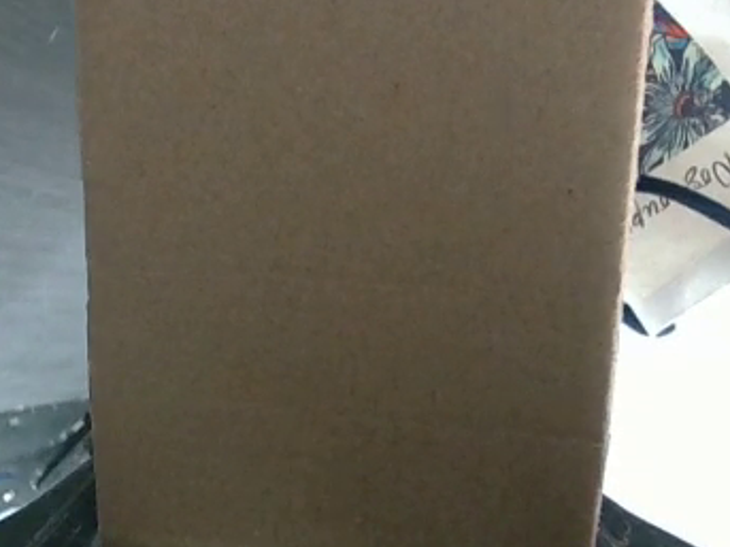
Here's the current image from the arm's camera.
the surface at <445, 426> depth value (millimetres):
81
distance from camera to the surface at <267, 343> (millimetres):
82
the surface at <665, 207> to the surface at <422, 130> dist (millimetres):
564
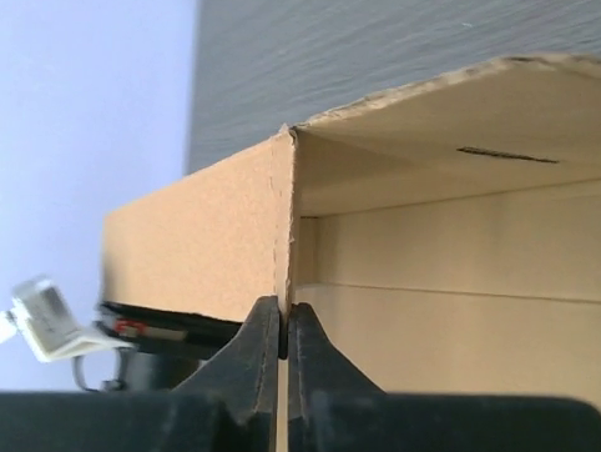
the surface at <231, 98> depth value (millimetres):
617
distance from camera to the surface at <1, 232> (millimetres):
691
the surface at <1, 232> to the surface at <435, 381> dist (millimetres):
648
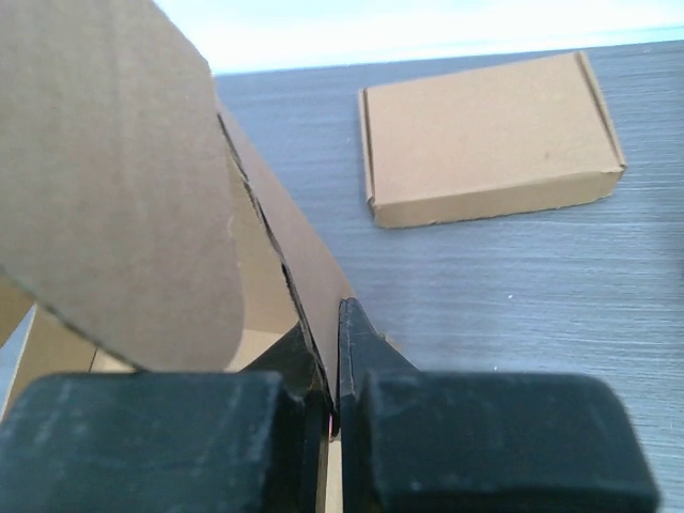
the surface at <436, 243> depth value (millimetres):
356
distance from camera to the surface at <448, 204> (millimetres):
342
the surface at <639, 92> to the surface at <436, 243> dist (millimetres):
238
